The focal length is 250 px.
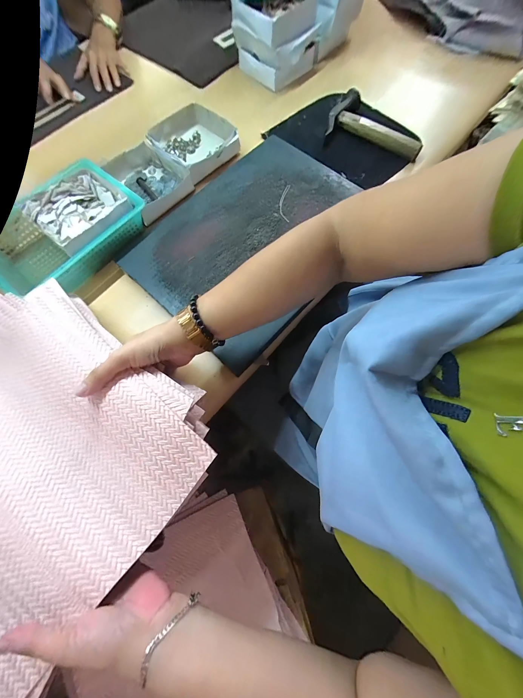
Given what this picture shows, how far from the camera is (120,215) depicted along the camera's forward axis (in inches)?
15.85

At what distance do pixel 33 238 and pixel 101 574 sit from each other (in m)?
0.53

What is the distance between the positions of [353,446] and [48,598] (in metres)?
0.32

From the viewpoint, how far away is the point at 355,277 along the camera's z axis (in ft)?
0.90

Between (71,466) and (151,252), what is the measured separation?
13.03 inches

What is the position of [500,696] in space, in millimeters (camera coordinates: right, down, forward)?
(113, 164, 117)

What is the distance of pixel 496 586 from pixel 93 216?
1.992 feet

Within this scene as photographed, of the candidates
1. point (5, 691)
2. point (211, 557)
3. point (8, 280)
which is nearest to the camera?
point (5, 691)

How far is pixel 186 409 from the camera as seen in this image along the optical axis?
0.854 ft

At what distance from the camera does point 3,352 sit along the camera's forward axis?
1.038 ft

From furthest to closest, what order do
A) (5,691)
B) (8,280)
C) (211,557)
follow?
(211,557) → (8,280) → (5,691)

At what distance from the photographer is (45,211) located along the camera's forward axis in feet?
1.32

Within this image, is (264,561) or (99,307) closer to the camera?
(99,307)

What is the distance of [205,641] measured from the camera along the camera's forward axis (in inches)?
8.74

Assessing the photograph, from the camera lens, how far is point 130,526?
10.41 inches

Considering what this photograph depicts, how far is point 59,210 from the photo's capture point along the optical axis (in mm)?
409

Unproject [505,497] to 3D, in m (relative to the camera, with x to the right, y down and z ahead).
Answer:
(0.126, 0.076, 0.127)

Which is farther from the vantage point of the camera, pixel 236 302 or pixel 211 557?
pixel 211 557

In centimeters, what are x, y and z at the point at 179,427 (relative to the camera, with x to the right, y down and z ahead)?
(-8.4, 8.1, 25.4)

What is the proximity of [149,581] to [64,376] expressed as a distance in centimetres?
23.8

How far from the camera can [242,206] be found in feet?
1.46

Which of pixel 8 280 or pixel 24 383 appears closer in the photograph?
pixel 24 383

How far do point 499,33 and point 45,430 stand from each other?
1.28 meters
